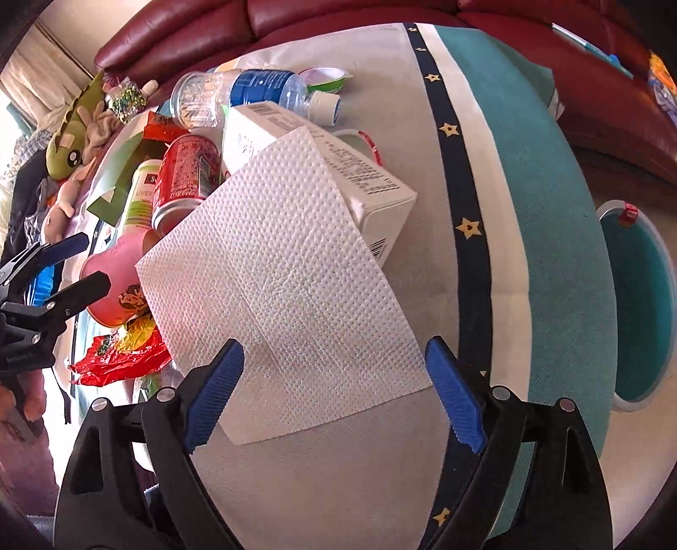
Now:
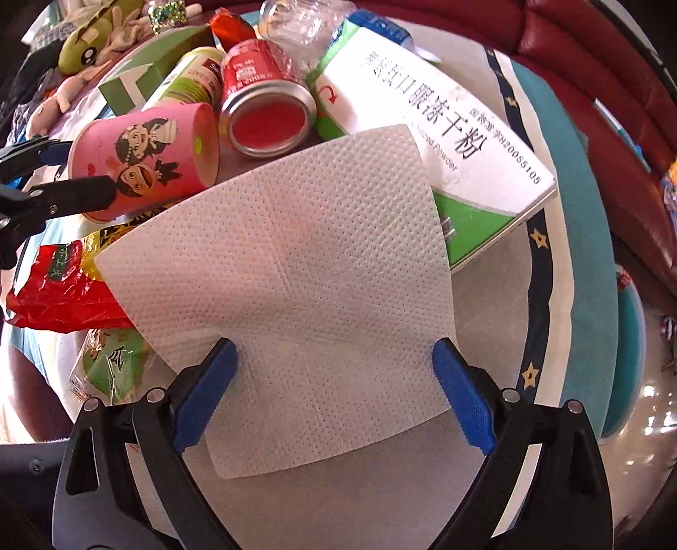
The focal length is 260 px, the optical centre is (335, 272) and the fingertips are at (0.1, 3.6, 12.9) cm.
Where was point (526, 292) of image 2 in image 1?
[456, 293]
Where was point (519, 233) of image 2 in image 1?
[440, 233]
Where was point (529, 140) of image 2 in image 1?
[454, 114]
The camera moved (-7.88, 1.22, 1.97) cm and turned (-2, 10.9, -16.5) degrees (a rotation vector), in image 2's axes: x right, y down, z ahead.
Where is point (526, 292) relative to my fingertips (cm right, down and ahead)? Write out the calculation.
Match in image 1: (456, 293)
Lens distortion: too large to triangulate
Depth: about 12.4 cm
Right of the camera: about 11.4 cm
Down from the camera: about 1.2 cm
From the fingertips = (right, down, depth) - fingertips = (11.4, 1.2, 12.4) - (0.1, 3.6, 12.9) = (11.3, -2.4, -0.5) cm
Between the fingers? no
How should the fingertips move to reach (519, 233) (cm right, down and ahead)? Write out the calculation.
Match in image 1: (440, 233)
Lens distortion: too large to triangulate
Depth: about 13.6 cm
Right of the camera: about 11.9 cm
Down from the camera: about -2.5 cm
From the fingertips = (right, down, depth) - fingertips = (11.9, -2.5, 13.6) - (0.1, 3.6, 12.9) = (11.8, -6.1, 0.7) cm
Between the fingers? no
